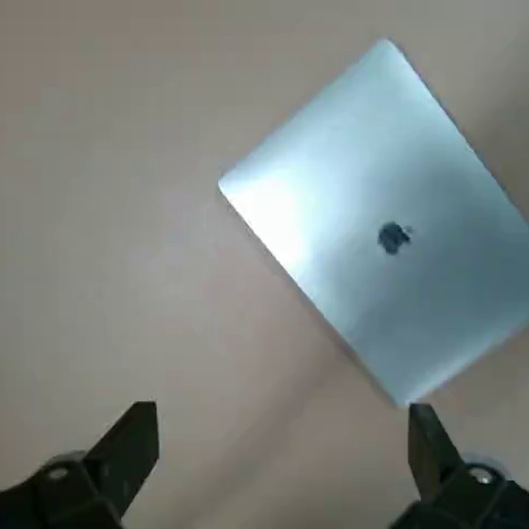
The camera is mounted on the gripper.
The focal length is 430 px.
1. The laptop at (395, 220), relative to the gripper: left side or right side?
right
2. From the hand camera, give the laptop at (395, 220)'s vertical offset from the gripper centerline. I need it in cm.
up: 6.5
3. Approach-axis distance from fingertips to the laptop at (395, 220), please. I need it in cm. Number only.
27.8
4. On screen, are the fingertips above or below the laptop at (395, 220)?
below
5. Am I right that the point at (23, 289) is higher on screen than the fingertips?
yes
